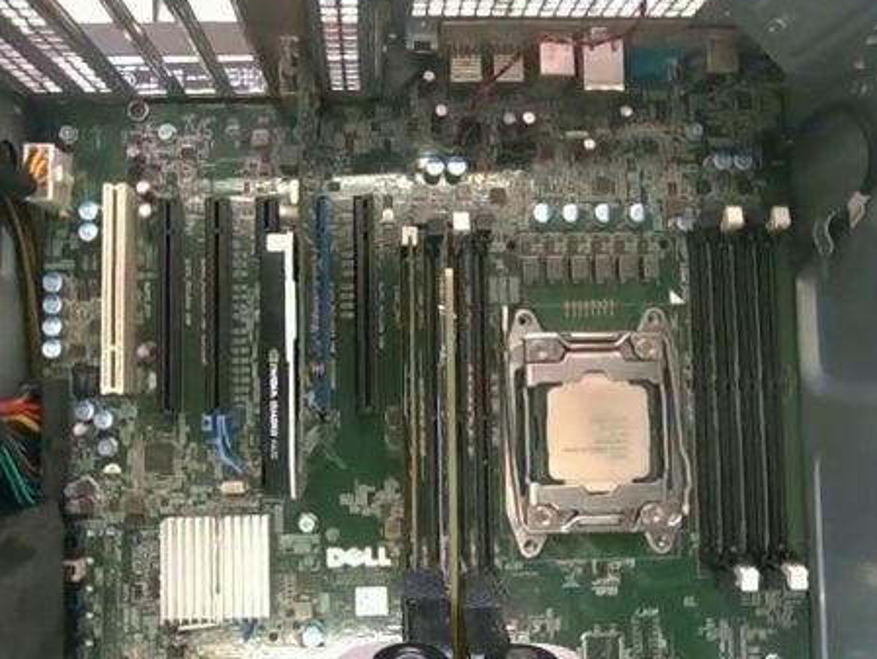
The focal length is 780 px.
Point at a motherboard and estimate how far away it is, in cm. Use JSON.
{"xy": [272, 431], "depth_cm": 25.5}
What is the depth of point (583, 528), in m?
0.320
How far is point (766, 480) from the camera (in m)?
0.328
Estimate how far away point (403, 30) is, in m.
0.309
